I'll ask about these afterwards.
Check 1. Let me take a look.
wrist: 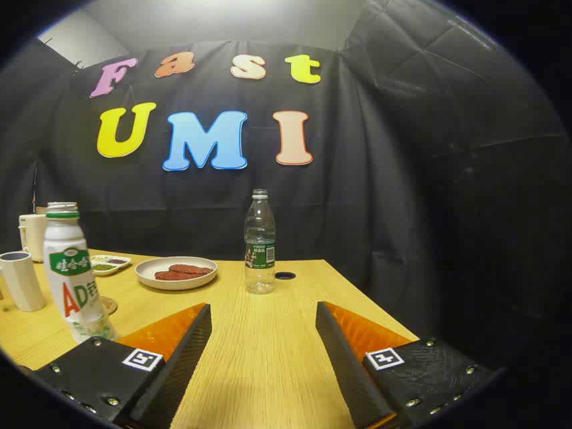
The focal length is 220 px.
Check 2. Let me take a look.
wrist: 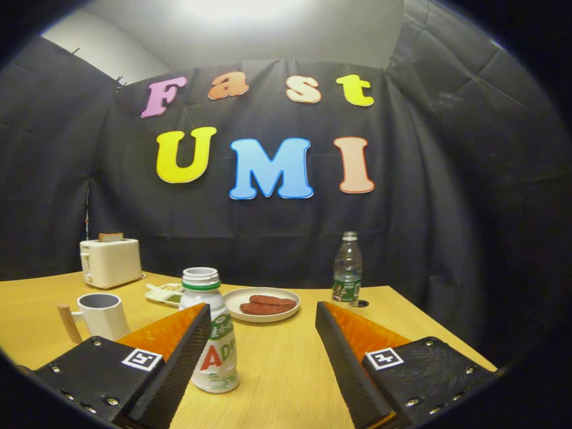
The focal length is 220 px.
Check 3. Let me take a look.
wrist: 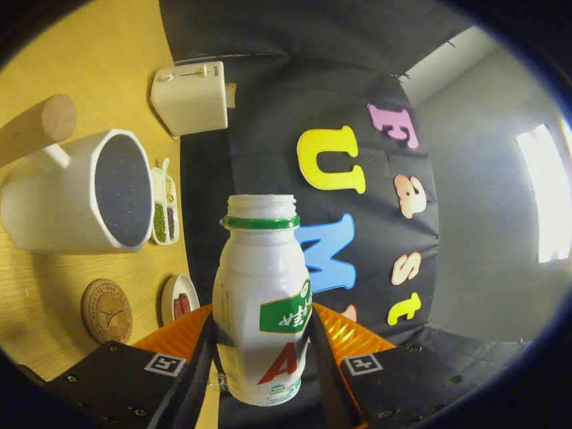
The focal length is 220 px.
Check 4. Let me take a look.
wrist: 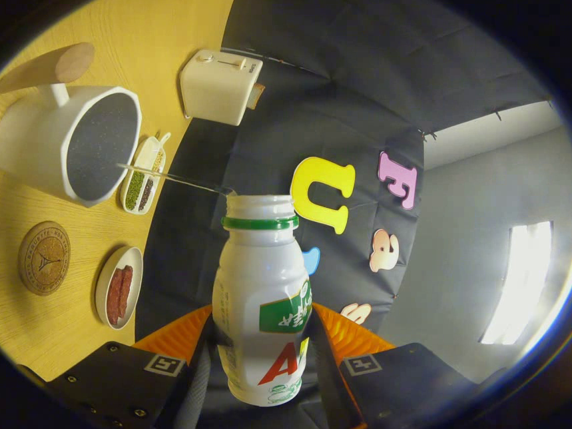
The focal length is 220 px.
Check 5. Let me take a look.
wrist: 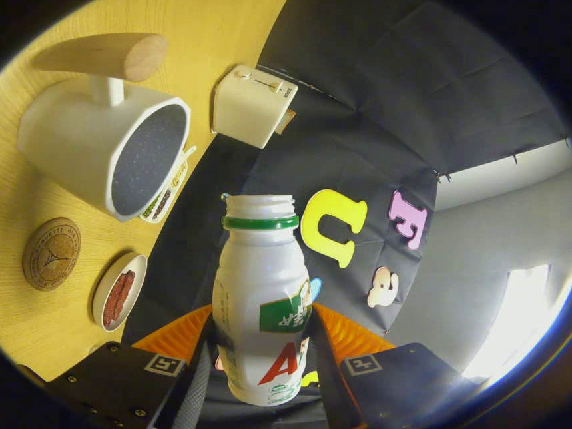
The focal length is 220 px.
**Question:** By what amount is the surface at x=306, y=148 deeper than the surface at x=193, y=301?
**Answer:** The range offset of the surface at x=306, y=148 beyond the surface at x=193, y=301 is 24.1 centimeters.

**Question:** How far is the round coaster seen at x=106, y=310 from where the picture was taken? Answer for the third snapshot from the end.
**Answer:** In camera coordinates, the round coaster seen at x=106, y=310 has a depth of 13.6 centimeters.

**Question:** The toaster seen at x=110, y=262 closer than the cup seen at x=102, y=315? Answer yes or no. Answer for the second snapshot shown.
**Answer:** no

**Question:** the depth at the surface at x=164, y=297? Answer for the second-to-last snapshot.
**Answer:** The surface at x=164, y=297 lies at roughly 61.4 centimeters from the camera.

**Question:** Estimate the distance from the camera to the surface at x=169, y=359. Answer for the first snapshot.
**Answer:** The range from the camera to the surface at x=169, y=359 is 6.3 centimeters.

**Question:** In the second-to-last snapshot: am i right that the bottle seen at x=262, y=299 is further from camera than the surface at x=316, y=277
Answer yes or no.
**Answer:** no

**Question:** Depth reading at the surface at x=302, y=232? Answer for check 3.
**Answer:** The surface at x=302, y=232 has a depth from the camera of 78.0 centimeters.

